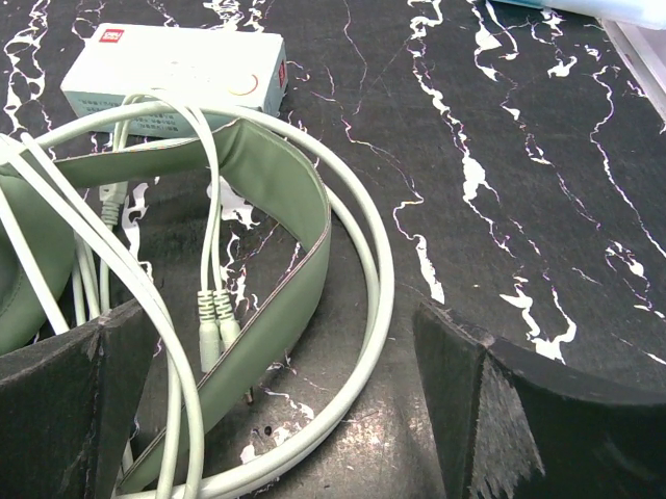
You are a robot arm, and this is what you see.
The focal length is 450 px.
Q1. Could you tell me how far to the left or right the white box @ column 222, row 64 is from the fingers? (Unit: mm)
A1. For the white box @ column 222, row 64: 35 mm left.

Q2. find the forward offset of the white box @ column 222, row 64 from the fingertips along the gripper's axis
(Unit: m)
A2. Still 0.149 m.

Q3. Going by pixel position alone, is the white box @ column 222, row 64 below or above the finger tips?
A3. The white box @ column 222, row 64 appears above the finger tips in the frame.

